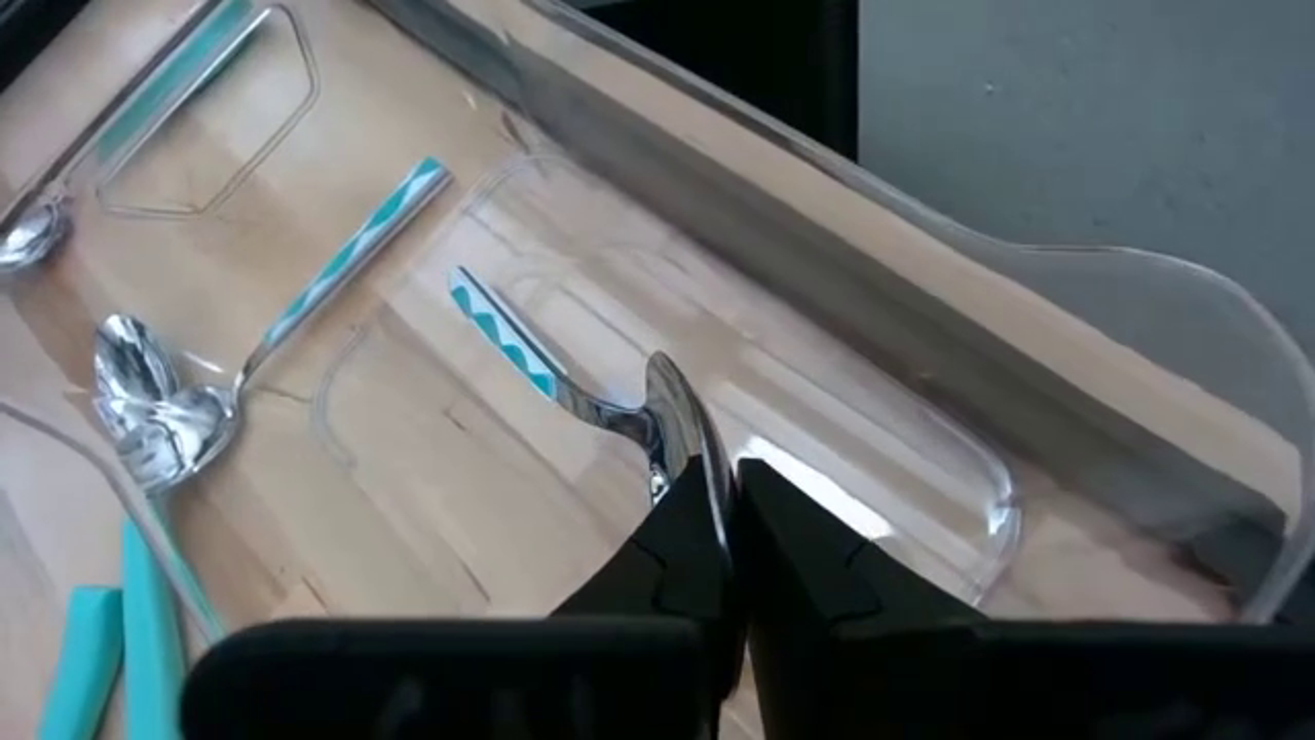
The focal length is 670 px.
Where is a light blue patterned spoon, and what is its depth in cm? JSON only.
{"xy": [185, 424], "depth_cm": 26.1}
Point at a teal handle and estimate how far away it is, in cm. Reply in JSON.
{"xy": [93, 625], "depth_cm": 24.1}
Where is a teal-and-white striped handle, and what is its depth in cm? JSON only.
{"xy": [426, 177], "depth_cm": 27.4}
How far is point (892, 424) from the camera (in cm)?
20.0
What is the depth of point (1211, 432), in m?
0.166
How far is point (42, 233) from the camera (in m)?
0.326
